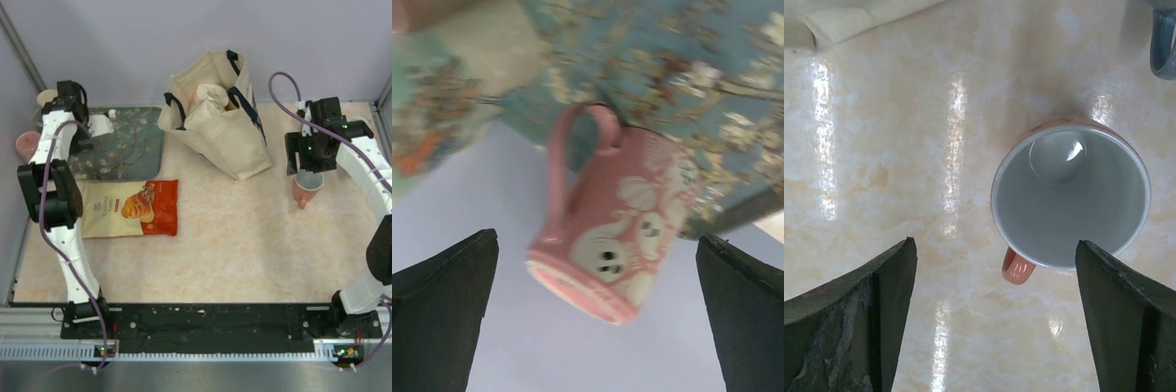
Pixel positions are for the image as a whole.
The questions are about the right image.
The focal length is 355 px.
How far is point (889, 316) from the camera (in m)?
0.113
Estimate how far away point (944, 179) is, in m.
0.291
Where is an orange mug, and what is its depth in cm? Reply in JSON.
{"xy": [1072, 204], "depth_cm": 24.8}
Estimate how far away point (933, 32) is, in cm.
25.1
